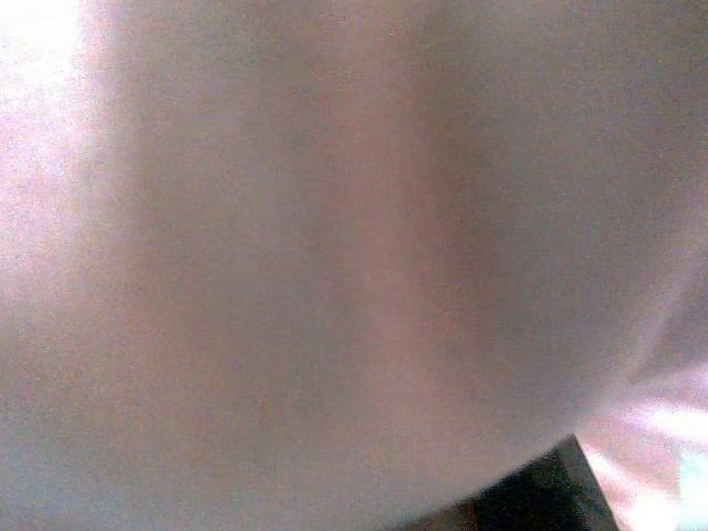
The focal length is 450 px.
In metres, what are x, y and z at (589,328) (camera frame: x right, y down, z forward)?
(0.063, 0.017, 0.121)

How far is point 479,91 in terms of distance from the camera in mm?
123

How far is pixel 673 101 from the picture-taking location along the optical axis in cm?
12.0

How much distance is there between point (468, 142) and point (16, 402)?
0.13 meters

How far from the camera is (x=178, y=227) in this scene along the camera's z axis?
0.12 metres

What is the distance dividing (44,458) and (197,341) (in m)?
0.05

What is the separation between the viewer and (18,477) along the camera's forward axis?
0.370 ft

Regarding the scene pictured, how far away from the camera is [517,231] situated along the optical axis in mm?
122

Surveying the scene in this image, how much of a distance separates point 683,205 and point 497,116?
0.06 meters

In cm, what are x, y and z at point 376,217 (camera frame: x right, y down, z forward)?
(0.5, -1.4, 12.6)

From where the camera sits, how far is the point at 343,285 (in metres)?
0.12

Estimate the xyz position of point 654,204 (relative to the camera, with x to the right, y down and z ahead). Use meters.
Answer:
(0.083, -0.017, 0.123)

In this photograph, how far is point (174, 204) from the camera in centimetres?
12.2

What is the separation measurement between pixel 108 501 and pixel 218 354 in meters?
0.05

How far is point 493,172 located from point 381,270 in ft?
0.14

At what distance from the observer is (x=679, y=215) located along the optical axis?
0.12 m

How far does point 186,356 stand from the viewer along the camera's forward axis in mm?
122
